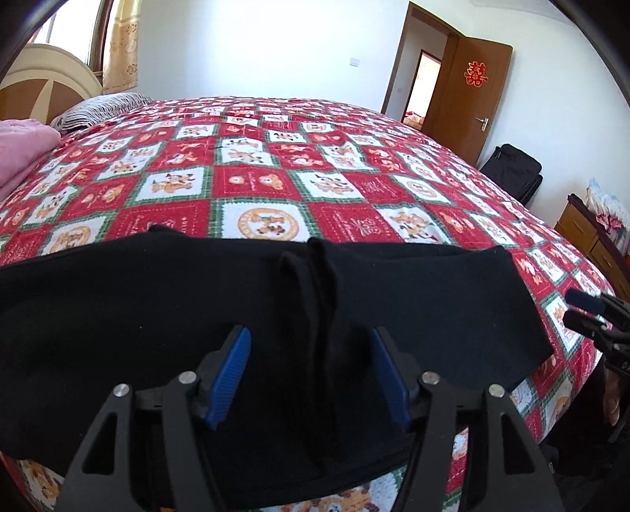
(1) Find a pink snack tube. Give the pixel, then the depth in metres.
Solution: I can't spot any pink snack tube.
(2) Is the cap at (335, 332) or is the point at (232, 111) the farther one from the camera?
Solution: I can't find the cap in this picture.
